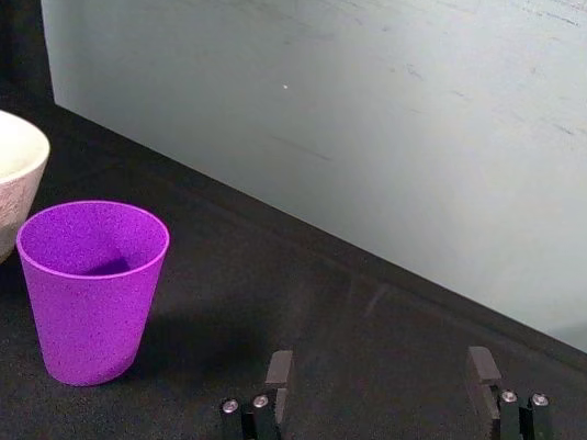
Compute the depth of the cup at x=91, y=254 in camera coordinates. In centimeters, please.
23.6 cm

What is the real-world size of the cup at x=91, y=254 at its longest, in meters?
0.096 m

